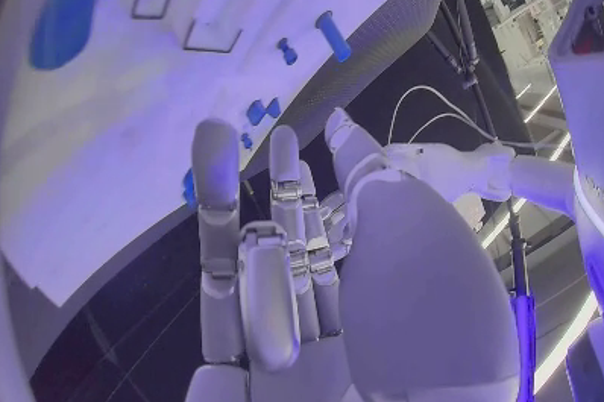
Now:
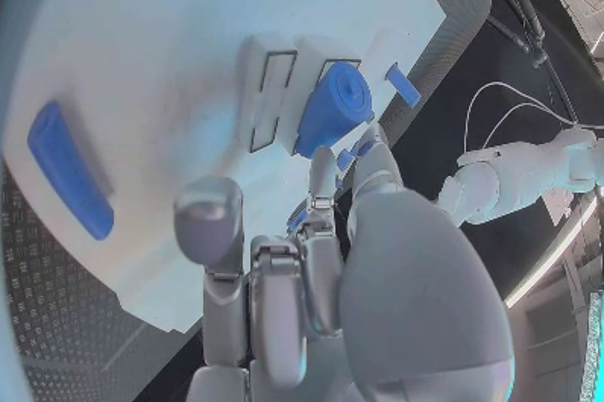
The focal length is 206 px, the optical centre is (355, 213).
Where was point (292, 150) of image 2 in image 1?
[184, 41]
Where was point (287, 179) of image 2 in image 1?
[182, 108]
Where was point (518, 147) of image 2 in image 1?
[441, 149]
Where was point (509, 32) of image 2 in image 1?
[445, 51]
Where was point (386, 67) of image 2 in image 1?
[317, 11]
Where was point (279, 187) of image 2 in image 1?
[172, 116]
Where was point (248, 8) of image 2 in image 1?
out of view
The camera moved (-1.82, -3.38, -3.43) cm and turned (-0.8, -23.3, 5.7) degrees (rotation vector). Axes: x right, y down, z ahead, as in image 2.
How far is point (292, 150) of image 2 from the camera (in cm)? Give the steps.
Same point in image 1: (184, 41)
Lens distortion: too large to triangulate
Estimated depth ~ 14.2 cm
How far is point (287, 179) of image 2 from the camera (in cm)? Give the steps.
Same point in image 1: (182, 108)
Lens distortion: too large to triangulate
Estimated depth ~ 21.7 cm
